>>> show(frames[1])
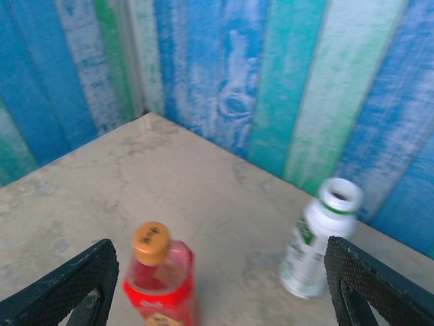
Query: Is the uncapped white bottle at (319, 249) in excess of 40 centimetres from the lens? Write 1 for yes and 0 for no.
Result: 0
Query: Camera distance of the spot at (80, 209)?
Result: It's roughly 50.1 centimetres from the lens.
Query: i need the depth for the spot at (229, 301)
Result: Roughly 38.0 centimetres from the viewpoint.
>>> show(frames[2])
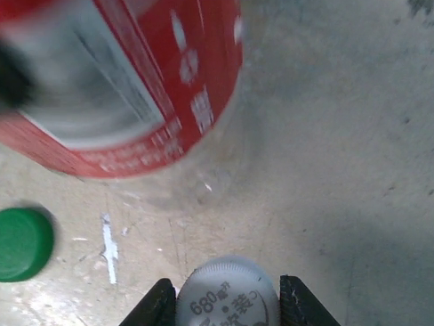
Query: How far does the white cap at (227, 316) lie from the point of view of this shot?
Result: It's roughly 9.0 centimetres from the lens.
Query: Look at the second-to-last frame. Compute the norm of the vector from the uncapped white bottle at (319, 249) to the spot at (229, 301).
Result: That's roughly 16.1 centimetres.
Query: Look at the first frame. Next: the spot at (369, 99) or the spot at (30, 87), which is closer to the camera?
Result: It's the spot at (369, 99).
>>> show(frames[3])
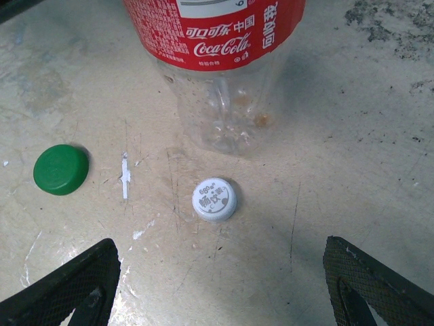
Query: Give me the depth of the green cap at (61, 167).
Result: Close to 20.4 centimetres.
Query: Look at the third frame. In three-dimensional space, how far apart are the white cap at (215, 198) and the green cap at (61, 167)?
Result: Just about 12.4 centimetres.
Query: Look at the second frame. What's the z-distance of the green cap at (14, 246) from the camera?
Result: Maybe 18.5 centimetres.
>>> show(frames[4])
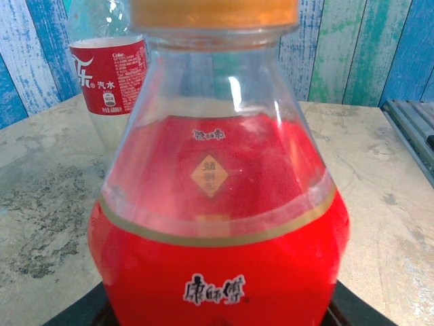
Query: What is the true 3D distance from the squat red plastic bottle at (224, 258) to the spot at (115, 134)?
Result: Estimated: 27.0 centimetres.
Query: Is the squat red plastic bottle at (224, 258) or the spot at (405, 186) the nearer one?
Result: The closer one is the squat red plastic bottle at (224, 258).
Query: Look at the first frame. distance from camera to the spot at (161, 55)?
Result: 65.5 centimetres, roughly.
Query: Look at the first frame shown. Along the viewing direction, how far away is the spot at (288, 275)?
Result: Somewhere near 37.3 centimetres.
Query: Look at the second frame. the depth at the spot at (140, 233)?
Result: The depth is 19.2 centimetres.
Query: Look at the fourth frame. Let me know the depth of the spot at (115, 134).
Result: 28.3 centimetres from the camera.
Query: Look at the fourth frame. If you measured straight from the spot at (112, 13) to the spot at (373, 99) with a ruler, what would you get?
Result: Looks like 60.3 centimetres.
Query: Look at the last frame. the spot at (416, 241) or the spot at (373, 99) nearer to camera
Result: The spot at (416, 241) is the nearer one.
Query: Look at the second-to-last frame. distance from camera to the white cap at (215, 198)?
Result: It's about 17.9 centimetres away.
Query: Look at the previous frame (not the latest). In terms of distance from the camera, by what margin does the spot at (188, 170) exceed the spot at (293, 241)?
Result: It's 2.6 centimetres deeper.
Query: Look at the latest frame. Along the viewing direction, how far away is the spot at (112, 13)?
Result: It's 23.1 centimetres away.
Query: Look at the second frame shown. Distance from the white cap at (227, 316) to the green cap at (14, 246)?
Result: Close to 14.6 centimetres.
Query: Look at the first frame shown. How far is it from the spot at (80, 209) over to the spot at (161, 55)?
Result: They're about 40.2 centimetres apart.
